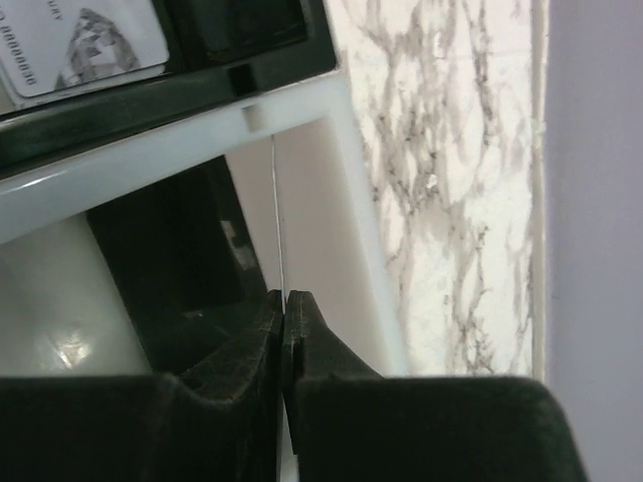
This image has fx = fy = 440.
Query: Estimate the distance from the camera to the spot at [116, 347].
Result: Depth: 17.1cm.
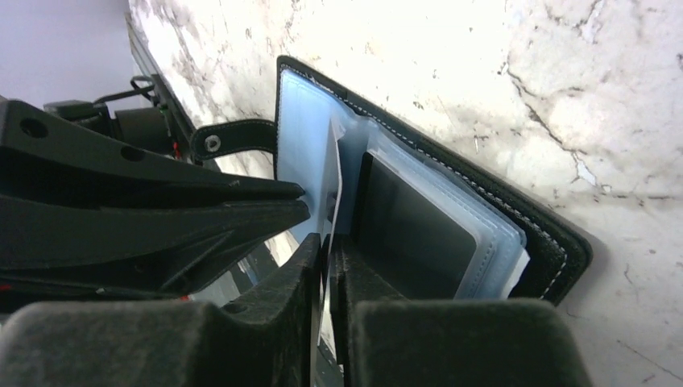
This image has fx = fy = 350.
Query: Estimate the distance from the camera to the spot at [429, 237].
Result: Depth: 11.6cm.
